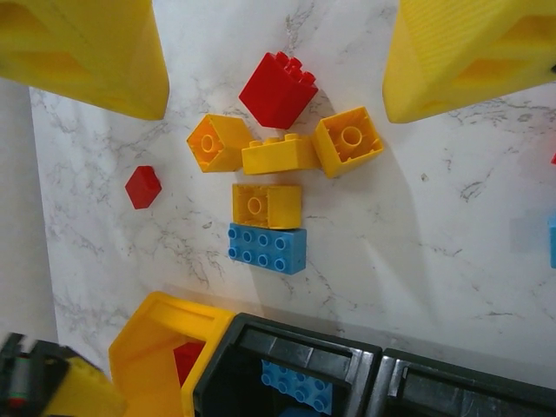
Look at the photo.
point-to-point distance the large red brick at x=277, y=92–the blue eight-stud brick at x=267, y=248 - 114 millimeters
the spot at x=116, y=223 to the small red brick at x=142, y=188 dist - 103 millimeters
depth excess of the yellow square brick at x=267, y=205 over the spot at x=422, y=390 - 77 millimeters
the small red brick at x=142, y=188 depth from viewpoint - 358 millimeters
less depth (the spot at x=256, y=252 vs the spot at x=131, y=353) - The spot at x=256, y=252
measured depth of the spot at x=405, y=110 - 82 millimeters
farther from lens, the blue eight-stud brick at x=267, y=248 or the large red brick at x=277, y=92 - The blue eight-stud brick
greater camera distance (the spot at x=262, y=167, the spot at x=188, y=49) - The spot at x=188, y=49
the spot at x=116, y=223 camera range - 430 millimeters
